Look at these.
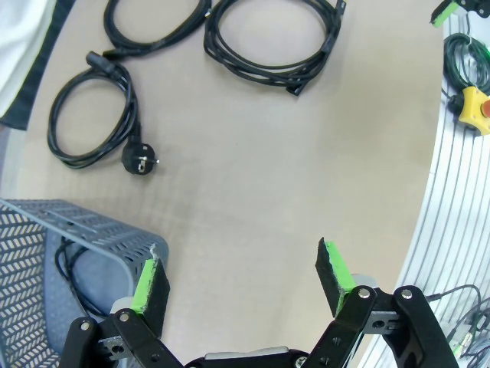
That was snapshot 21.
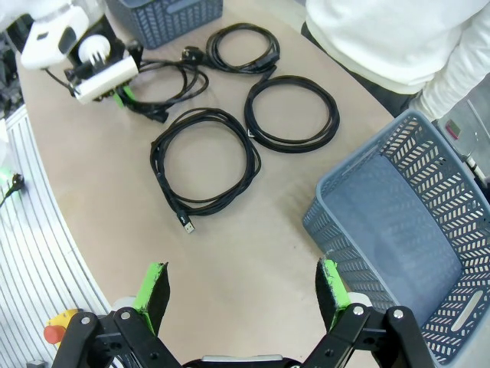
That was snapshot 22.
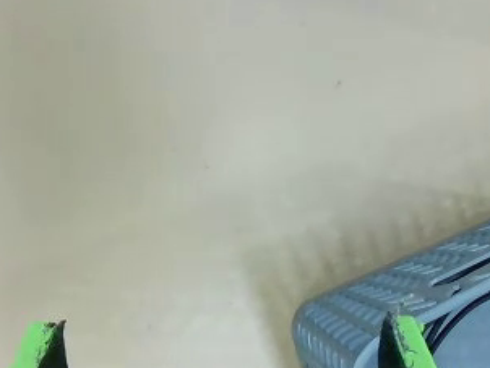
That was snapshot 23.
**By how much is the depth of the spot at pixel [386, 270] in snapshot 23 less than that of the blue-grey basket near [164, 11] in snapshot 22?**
8.7 cm

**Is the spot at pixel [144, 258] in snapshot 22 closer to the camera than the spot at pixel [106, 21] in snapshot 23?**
no

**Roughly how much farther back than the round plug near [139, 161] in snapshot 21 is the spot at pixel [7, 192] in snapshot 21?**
98.4 cm

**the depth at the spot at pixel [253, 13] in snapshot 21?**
32.0 cm

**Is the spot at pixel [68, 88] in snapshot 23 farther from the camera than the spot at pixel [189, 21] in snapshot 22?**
no

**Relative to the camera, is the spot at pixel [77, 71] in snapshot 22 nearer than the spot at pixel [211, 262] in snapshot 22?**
yes

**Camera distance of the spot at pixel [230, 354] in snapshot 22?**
34.4 cm

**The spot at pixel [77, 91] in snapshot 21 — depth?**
33.7 cm

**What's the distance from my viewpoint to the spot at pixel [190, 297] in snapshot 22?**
36.9 cm

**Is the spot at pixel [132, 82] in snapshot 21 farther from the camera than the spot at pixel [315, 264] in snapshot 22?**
no

